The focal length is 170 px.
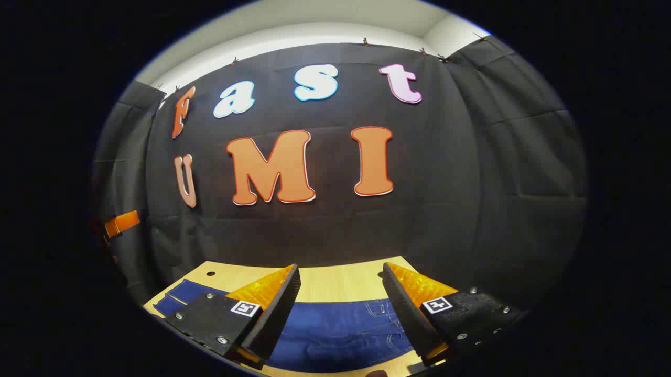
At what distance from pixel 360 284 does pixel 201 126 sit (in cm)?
112.9

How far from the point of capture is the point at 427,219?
0.68m

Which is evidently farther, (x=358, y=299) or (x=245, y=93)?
(x=245, y=93)

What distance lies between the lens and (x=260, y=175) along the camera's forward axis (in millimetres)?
616

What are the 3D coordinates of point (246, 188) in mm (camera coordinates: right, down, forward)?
(-369, -21, 620)

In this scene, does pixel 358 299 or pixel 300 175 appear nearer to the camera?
pixel 358 299

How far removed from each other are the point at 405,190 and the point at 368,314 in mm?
559

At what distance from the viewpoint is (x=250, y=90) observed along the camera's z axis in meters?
0.63

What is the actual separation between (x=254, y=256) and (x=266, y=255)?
0.07m

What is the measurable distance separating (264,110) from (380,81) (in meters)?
0.58

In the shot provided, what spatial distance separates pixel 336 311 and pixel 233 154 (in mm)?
776

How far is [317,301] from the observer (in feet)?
1.50

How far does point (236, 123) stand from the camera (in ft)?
2.06

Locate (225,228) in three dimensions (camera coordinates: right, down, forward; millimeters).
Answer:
(-518, 188, 646)

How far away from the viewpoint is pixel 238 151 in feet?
1.98

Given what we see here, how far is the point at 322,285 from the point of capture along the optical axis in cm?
56.6

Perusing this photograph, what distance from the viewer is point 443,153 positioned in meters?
0.65

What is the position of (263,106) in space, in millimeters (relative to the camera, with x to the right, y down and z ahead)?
(-338, -455, 633)

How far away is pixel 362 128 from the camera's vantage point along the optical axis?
0.62m

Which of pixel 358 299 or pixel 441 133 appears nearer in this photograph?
pixel 358 299

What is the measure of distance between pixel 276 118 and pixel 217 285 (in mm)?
889
